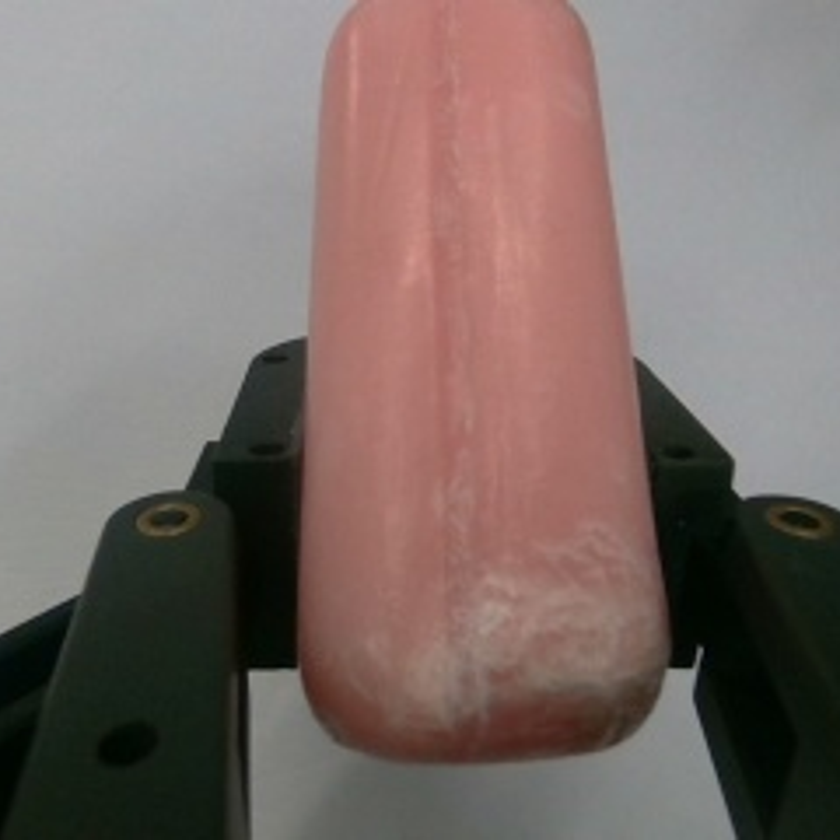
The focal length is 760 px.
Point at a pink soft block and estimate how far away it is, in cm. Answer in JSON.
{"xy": [488, 645], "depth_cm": 6.9}
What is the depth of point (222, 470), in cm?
8.3
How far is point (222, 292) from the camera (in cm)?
18.1
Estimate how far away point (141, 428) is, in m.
0.17
